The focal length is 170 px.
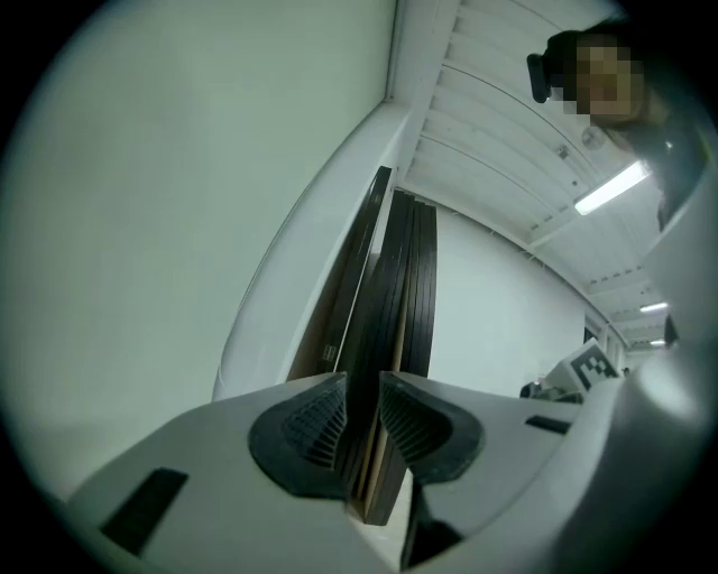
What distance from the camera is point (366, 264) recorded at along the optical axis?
69.4 centimetres

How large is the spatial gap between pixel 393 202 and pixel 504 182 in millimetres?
1565

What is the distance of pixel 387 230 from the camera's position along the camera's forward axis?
0.767 meters

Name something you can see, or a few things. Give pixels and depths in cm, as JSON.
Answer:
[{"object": "dark boards", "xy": [393, 292], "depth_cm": 70.0}]

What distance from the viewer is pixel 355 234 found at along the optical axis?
677 mm

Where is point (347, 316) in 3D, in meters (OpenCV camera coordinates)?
(-0.043, 0.098, 0.576)

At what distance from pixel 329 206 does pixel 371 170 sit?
27.5cm

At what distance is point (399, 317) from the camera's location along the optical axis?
69.2cm

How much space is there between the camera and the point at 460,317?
58.15 inches

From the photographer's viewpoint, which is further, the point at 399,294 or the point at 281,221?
the point at 399,294

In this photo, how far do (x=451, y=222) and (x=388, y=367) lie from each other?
1.846 metres

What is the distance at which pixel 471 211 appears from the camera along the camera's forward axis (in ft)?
5.660

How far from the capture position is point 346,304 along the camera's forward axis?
0.585 metres

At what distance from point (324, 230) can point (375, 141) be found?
0.607 meters

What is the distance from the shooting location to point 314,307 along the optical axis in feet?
1.838

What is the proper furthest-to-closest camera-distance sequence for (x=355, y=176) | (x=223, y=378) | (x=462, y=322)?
(x=462, y=322) → (x=355, y=176) → (x=223, y=378)

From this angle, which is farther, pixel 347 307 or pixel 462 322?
pixel 462 322

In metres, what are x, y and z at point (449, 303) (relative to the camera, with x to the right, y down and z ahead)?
(0.855, 0.142, 1.501)
